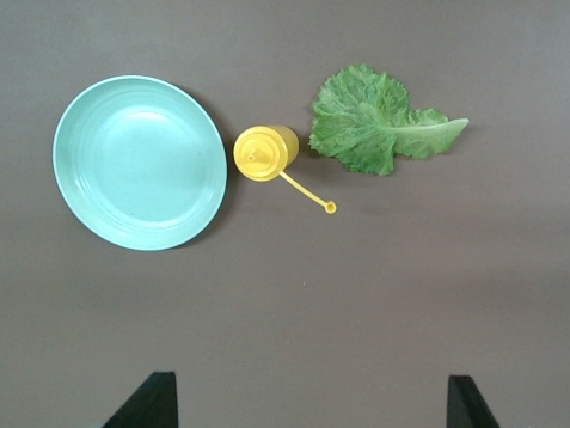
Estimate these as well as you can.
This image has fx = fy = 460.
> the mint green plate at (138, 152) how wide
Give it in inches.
Approximately 7.9 inches.
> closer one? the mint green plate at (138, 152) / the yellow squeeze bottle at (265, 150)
It looks like the yellow squeeze bottle is nearer.
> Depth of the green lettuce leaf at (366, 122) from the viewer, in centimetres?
51.9 centimetres or so.
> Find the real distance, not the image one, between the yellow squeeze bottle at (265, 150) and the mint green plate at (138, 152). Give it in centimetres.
Roughly 22.8 centimetres.
